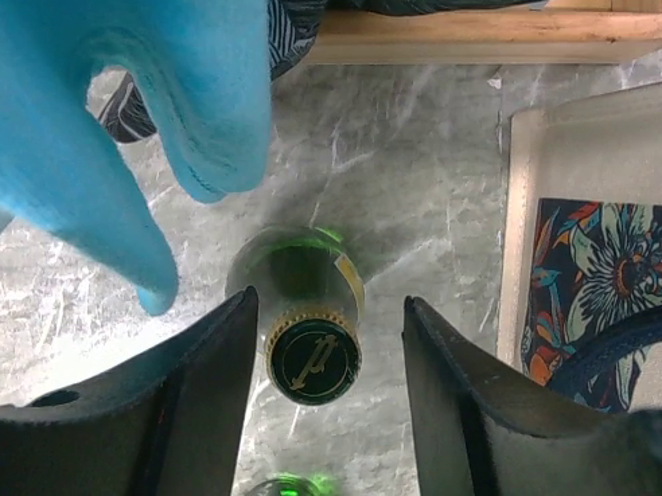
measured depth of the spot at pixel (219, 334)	11.1 centimeters
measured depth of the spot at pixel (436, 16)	27.8 centimeters
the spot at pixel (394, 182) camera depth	33.6 centimeters
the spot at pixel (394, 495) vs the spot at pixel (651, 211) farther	the spot at pixel (394, 495)
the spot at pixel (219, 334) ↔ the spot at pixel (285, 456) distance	26.0 centimeters
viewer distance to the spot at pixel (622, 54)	32.1 centimeters
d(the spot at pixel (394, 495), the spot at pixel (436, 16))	30.1 centimeters
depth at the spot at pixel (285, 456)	34.3 centimeters
